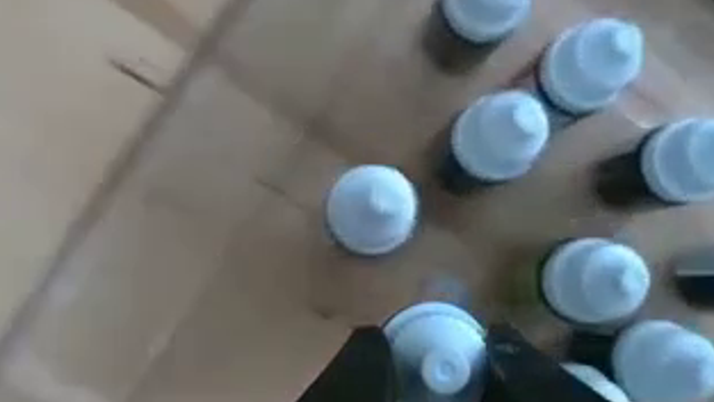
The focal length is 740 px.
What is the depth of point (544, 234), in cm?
19.3
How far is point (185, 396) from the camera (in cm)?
17.9
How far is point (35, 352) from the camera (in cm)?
17.5
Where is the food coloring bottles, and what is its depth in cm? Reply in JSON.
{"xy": [598, 277], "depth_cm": 15.4}
